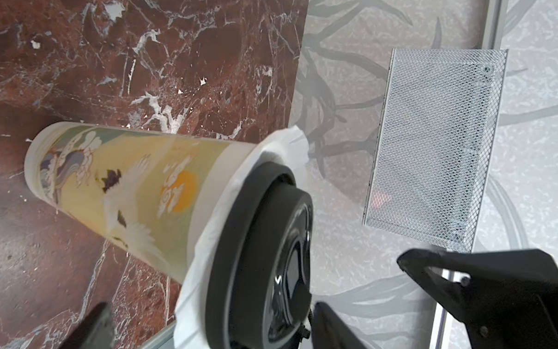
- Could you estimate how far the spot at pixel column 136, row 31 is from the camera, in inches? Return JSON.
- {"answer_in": 10}
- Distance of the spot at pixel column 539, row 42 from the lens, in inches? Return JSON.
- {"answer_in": 28}
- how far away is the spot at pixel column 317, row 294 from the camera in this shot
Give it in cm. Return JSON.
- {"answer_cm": 86}
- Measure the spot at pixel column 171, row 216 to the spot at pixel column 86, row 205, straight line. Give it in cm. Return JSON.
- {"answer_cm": 7}
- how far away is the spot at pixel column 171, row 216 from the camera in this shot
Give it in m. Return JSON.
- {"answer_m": 0.14}
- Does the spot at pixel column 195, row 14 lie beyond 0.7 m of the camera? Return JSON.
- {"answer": false}
